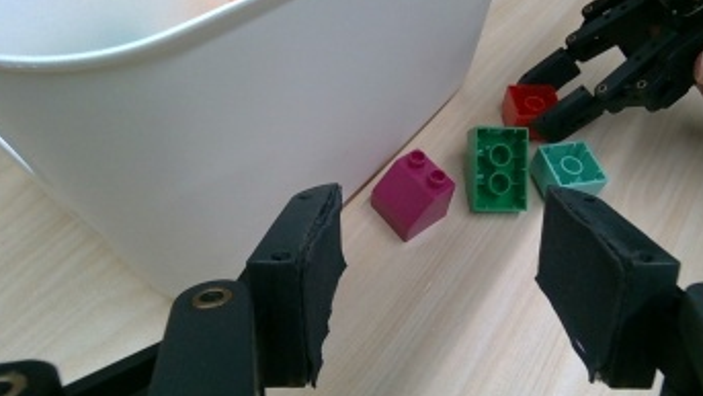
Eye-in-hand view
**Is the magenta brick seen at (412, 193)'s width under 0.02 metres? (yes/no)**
no

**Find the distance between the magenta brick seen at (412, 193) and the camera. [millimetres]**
Depth: 234 millimetres.

